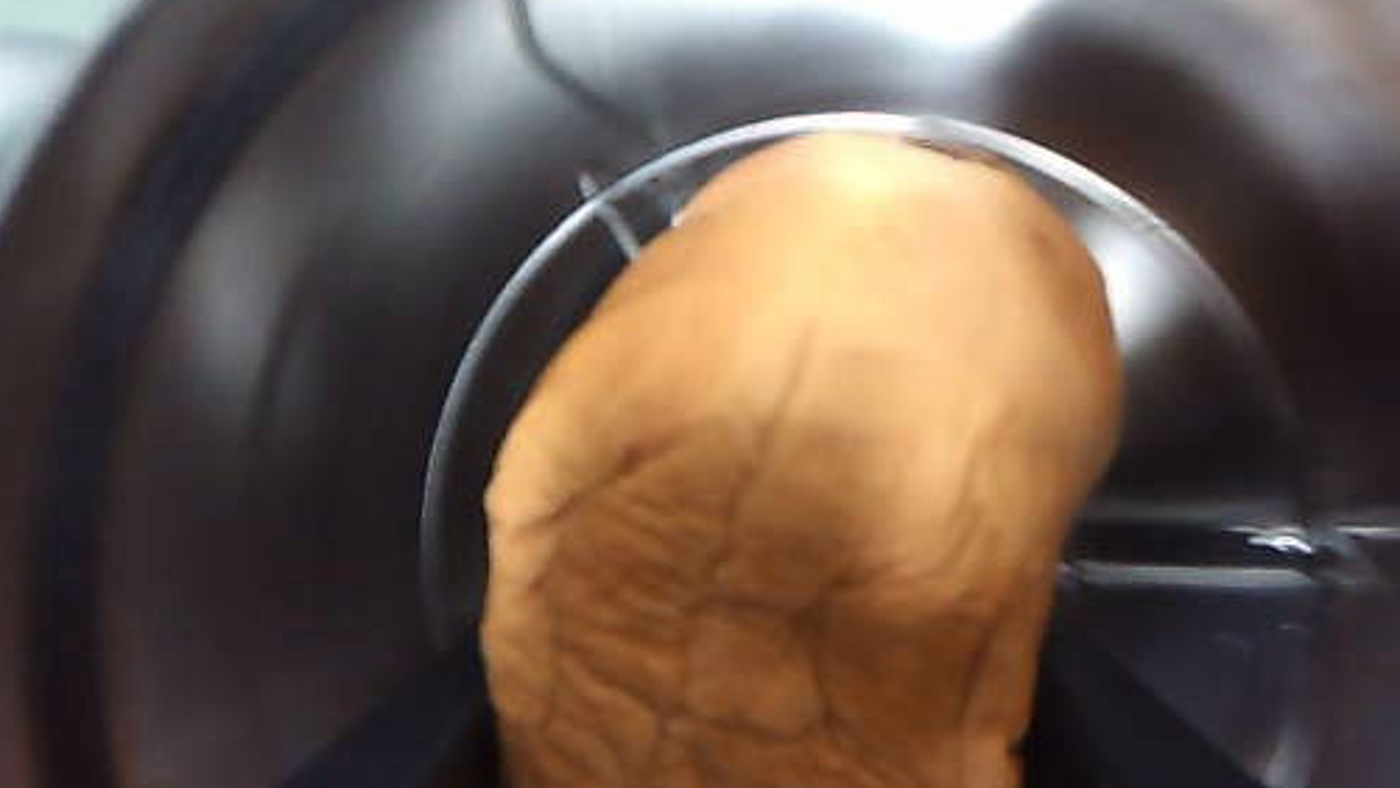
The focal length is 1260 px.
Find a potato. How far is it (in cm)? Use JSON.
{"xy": [789, 490], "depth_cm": 8.9}
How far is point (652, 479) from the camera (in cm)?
9.1
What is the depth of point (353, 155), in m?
0.163
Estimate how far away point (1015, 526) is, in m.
0.089
